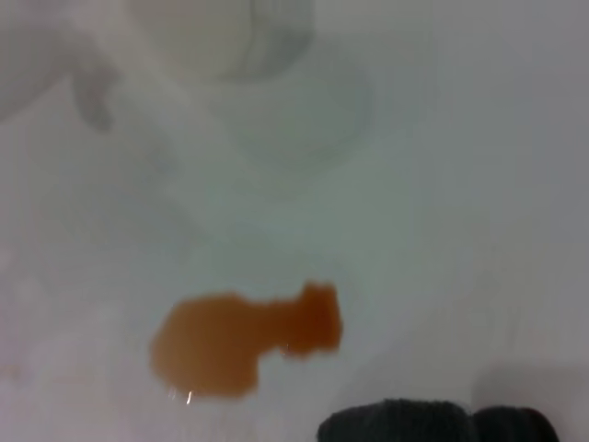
Is the spot at pixel (268, 50) in excess of 600 mm from the lens?
Answer:
no
What's the camera's distance to the spot at pixel (281, 61)?
Answer:
296 mm
ok so the spot at pixel (304, 45) and the spot at pixel (176, 421), which one is further away from the camera in this shot
Answer:
the spot at pixel (304, 45)
How far is the spot at pixel (434, 249) from where the picture was taken?
Answer:
256 mm
